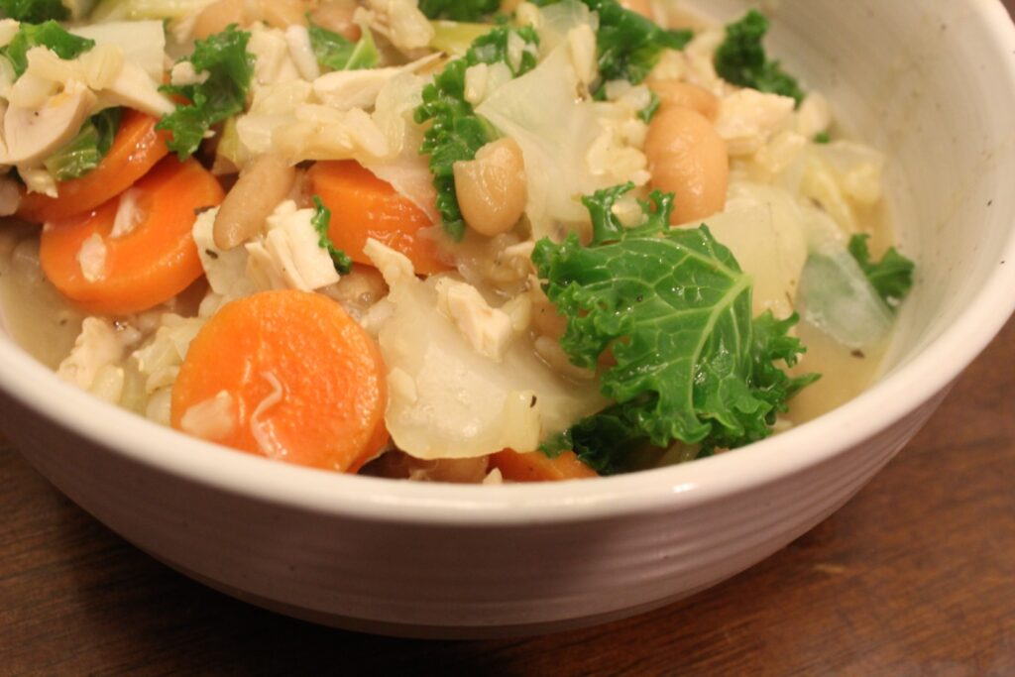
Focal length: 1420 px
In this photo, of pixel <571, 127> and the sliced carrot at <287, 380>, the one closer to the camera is the sliced carrot at <287, 380>.
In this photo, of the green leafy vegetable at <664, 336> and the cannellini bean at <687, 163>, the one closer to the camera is the green leafy vegetable.
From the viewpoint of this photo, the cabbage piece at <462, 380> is 18.1 centimetres away.
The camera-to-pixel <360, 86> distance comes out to 20.6 centimetres.
